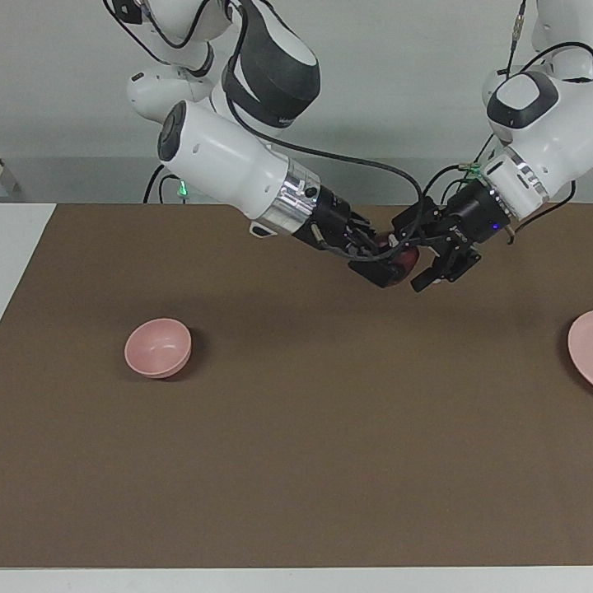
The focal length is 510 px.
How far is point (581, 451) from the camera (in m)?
0.881
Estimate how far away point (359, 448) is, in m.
0.883
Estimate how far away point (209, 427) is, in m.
0.902
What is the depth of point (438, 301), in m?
1.073
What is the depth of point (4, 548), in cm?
78.3
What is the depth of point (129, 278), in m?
1.099
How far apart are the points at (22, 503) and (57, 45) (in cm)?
138.1
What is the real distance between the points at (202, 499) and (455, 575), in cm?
41.7
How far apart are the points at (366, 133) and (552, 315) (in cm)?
107.6
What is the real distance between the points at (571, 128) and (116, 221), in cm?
101.8
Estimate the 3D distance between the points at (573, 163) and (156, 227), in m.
0.927
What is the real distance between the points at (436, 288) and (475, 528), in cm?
48.2
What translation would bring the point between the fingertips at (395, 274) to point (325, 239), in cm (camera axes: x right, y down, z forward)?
-9.4, -4.1, -7.3
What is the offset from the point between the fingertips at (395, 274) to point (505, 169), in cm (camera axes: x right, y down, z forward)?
11.1, -11.3, -13.4
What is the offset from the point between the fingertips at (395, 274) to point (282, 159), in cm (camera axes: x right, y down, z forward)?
-14.3, -12.8, -11.9
